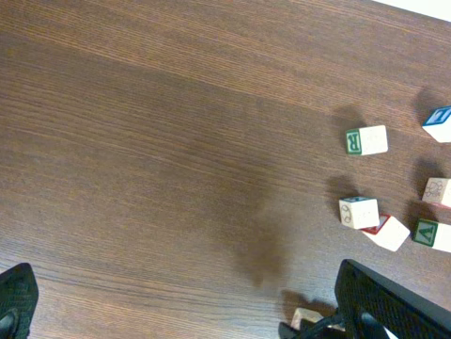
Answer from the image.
Query: How far do the fingertips need to slide left or right to match up with the top block at 449,123 in m? Round it. Tell me briefly.
Result: Estimate: 0.30m to the right.
Query: My fingers vs the bottom block at 439,235: how far apart, left to right in m? Round it. Tell me briefly.
Result: 0.29m to the right.
Query: what is distance of the top block at 449,123 to the camera
Report lengths in m. Round it. Tell me briefly.
Result: Close to 0.35m.
Query: How far in the gripper's pointing direction does the bottom block at 439,235 lie beyond the fingertips in m? Round it. Tell me briefly.
Result: About 0.21m, forward only.
